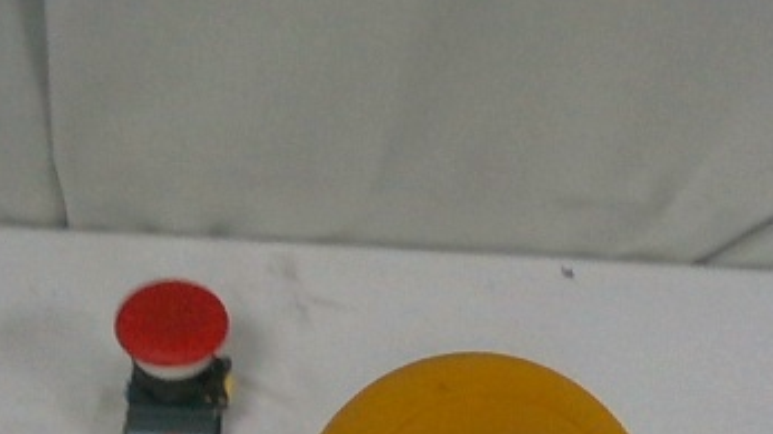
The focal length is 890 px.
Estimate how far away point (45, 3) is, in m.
0.306
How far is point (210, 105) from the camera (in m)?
0.354
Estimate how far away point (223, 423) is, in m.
0.369
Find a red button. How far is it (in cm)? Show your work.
Position in the image: (172, 323)
Edge pixels: (116, 323), (228, 323)
Apparent size = 228 - 116 = 112 px
Physical size ≈ 3.8 cm
Depth = focal length * physical size / apparent size = 890 * 3.8 / 112 = 30.2 cm
